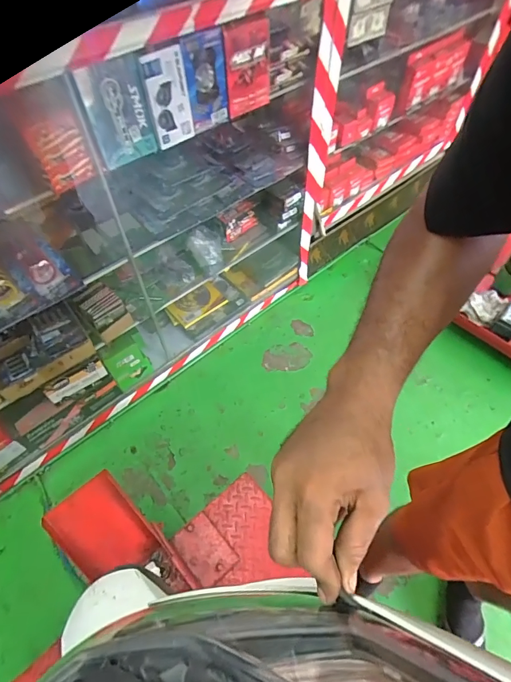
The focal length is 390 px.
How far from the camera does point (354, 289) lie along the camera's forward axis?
1658mm

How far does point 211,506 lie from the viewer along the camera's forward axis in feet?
3.38

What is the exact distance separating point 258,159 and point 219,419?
857 millimetres

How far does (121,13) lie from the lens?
28.95 inches

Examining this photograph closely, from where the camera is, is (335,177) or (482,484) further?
(335,177)

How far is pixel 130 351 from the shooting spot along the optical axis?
1.23 m

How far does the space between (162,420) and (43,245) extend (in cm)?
66.1

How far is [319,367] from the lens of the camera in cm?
144.6

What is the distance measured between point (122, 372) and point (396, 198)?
1.41 meters

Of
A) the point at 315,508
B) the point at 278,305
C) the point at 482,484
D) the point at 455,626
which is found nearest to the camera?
the point at 315,508

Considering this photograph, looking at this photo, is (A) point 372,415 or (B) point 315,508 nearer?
(B) point 315,508

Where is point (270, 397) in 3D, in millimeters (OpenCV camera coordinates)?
(52, 199, 1381)

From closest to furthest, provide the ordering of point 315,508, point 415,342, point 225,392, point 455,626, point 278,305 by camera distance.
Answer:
point 315,508, point 415,342, point 455,626, point 225,392, point 278,305

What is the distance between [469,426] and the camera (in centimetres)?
131.8

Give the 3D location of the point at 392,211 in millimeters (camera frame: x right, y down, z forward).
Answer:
(646, -609, 1840)

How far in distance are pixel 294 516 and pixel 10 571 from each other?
122.1cm

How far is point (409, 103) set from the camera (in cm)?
138.8

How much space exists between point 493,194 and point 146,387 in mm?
1230

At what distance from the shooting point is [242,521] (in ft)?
3.31

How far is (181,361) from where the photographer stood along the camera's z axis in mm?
1417

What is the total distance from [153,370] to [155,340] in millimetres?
132

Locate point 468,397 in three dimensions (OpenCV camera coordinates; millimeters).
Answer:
(742, 197, 1361)

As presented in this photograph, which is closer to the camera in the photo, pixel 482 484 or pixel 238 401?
pixel 482 484
